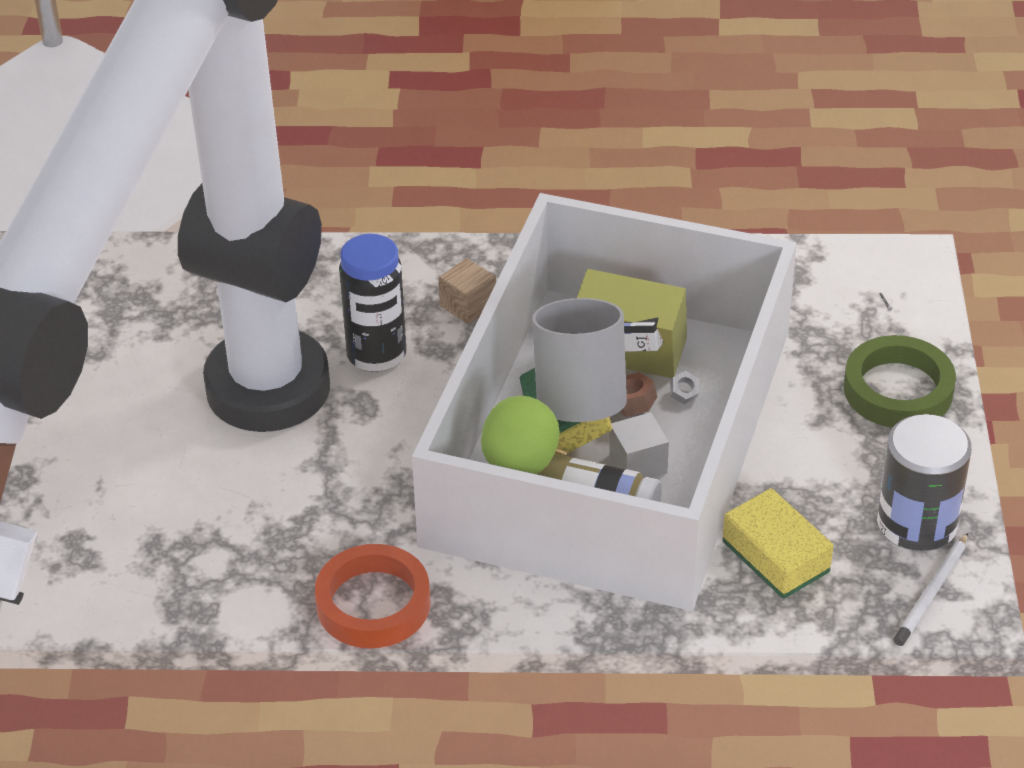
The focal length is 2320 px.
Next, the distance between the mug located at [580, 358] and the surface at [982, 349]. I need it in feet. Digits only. 4.7
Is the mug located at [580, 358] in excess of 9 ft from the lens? nope
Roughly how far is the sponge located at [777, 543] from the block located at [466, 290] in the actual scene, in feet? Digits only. 1.4
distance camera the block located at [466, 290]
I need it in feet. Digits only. 7.6
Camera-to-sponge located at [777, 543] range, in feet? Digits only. 6.8
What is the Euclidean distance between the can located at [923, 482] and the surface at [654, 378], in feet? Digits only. 1.1
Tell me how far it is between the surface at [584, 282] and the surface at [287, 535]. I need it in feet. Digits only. 1.3
